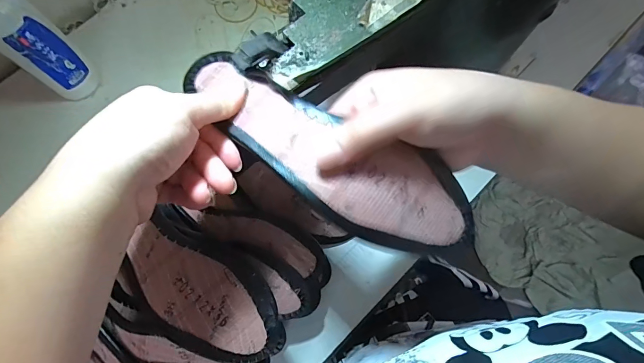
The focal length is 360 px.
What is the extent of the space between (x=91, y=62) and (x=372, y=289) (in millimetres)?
449

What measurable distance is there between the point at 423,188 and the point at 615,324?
0.405ft

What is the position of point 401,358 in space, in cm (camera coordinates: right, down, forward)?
(5.4, 12.0, 24.8)

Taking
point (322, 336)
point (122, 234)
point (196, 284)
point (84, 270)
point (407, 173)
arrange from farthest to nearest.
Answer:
point (322, 336) > point (196, 284) > point (407, 173) > point (122, 234) > point (84, 270)

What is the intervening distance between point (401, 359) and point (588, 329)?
0.11 meters

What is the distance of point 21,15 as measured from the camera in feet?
1.11

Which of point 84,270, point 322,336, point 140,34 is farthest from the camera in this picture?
point 140,34

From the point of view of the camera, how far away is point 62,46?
0.39m

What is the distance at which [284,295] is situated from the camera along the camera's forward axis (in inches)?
13.86

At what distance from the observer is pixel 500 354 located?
208 millimetres

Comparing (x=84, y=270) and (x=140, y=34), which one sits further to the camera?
(x=140, y=34)

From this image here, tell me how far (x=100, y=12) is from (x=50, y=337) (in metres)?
0.47

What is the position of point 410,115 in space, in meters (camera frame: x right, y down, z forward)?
(0.051, -0.038, 0.210)

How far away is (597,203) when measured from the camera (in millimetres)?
260

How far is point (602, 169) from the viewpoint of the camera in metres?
0.24

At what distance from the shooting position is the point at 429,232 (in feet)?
0.78

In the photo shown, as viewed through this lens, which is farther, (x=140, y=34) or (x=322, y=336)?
(x=140, y=34)

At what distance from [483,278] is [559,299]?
219mm

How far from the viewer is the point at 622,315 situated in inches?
8.26

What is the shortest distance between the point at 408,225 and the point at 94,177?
17.6cm

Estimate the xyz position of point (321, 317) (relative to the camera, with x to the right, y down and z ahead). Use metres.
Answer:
(-0.001, 0.151, 0.405)

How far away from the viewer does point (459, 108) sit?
21.1cm

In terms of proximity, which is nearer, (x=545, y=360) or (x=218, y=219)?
(x=545, y=360)
